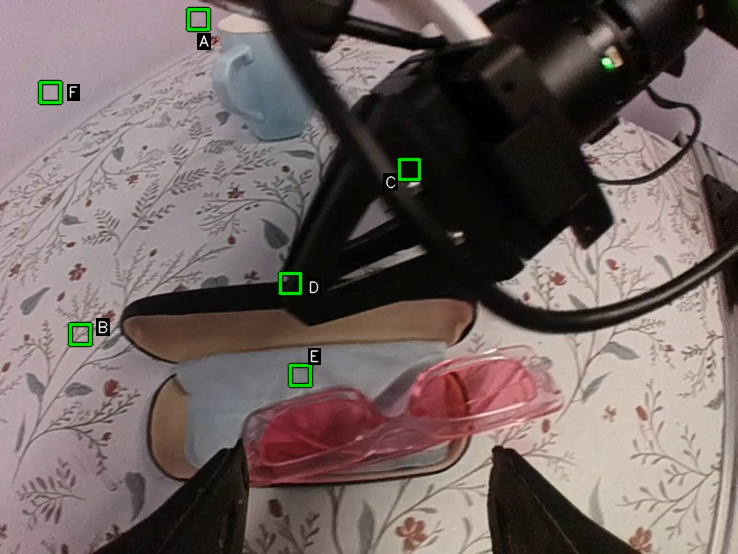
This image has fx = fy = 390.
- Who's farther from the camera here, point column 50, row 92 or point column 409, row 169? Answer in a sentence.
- Of point column 50, row 92 and point column 409, row 169, the more remote from the camera is point column 50, row 92.
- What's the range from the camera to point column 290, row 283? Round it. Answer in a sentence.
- Point column 290, row 283 is at a depth of 13 centimetres.
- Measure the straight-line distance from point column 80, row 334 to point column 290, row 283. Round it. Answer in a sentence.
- The straight-line distance between point column 80, row 334 and point column 290, row 283 is 19 centimetres.
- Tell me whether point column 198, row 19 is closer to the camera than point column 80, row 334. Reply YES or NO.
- NO
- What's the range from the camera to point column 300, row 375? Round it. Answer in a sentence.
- Seen from the camera, point column 300, row 375 lies at a depth of 19 centimetres.
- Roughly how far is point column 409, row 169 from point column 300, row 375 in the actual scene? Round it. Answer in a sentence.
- Taking depth into account, point column 409, row 169 and point column 300, row 375 are 12 centimetres apart.
